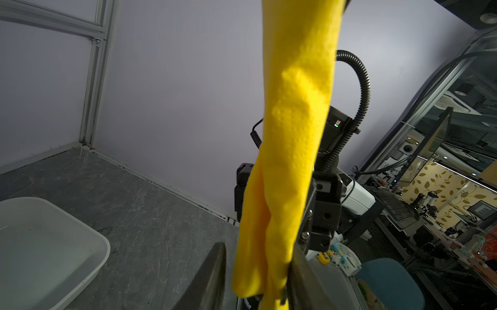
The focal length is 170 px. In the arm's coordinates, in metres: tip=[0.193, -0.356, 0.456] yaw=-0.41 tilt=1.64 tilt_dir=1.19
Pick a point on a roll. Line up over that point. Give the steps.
Roll: at (290, 134)
Where the gripper would land: below the picture
Gap right in the picture ≈ -0.016 m
Gap up in the picture ≈ -0.011 m, ignoring height (the point only appears above the landing spot because of the viewpoint)
Picture right, in the arm's axes = (cos(yaw), sin(yaw)) = (cos(-0.41), sin(-0.41)) = (0.917, -0.399)
Picture up, in the arm's axes = (-sin(yaw), cos(yaw)) = (0.399, 0.917)
Move = gap right × picture right + gap up × picture up = -0.016 × (0.917, -0.399) + (-0.011) × (0.399, 0.917) = (-0.019, -0.004) m
New position = tip + move = (0.193, -0.356) + (-0.019, -0.004) = (0.174, -0.360) m
Distance to move = √((-0.019)² + (-0.004)²) = 0.019 m
Lined up before moving (within 0.02 m)? 0.019 < 0.02, so yes
